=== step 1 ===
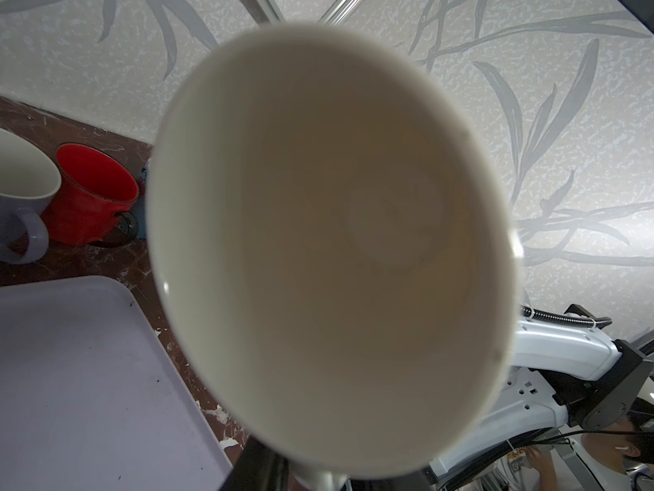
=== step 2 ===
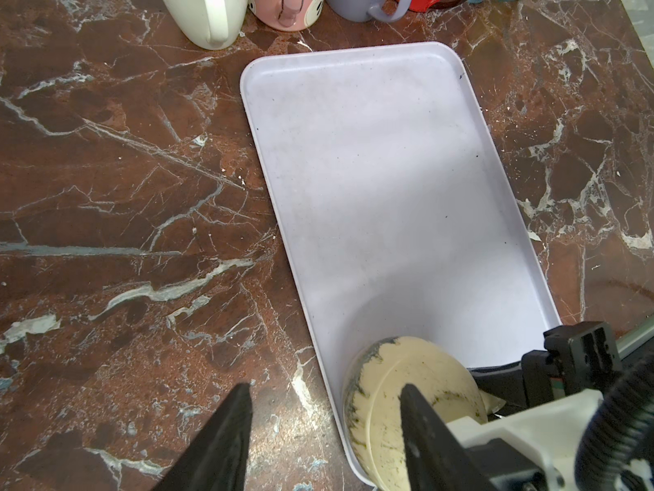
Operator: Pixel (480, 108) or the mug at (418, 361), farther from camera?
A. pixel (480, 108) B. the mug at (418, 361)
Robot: A
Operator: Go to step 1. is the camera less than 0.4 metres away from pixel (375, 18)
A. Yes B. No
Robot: B
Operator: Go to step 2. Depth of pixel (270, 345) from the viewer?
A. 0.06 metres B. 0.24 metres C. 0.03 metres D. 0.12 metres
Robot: B
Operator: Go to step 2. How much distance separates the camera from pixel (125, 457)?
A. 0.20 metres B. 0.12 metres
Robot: A
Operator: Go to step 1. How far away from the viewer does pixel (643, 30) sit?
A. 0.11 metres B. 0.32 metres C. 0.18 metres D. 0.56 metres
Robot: D
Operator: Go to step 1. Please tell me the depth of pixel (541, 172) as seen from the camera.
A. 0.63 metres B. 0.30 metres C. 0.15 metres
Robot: A
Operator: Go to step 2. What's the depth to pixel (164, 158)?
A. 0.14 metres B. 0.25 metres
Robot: B
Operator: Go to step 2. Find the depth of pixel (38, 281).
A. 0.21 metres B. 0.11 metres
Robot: A
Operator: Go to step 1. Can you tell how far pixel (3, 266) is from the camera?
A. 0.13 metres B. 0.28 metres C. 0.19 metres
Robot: B
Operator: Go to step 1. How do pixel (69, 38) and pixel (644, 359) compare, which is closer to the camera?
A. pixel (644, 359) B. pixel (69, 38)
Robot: A
